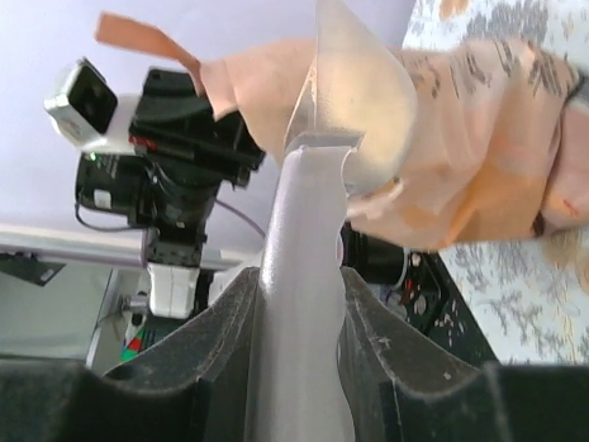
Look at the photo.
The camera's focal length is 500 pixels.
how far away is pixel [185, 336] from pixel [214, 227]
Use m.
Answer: 0.824 metres
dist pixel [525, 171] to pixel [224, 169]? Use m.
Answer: 0.215 metres
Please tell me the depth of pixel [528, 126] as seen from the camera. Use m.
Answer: 0.286 metres
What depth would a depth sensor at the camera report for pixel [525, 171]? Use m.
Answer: 0.292 metres
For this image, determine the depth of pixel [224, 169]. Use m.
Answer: 0.388 metres
